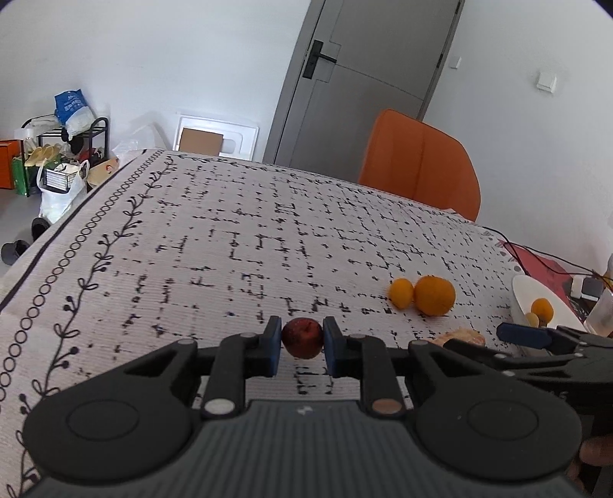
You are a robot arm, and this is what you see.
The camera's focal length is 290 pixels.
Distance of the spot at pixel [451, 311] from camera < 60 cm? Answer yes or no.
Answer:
Yes
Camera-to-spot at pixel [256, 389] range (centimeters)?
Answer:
15.0
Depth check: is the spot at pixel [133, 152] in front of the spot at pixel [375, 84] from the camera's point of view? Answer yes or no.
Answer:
Yes
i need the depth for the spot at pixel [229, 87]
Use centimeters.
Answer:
132.9
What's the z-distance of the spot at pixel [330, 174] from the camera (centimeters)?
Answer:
172.4
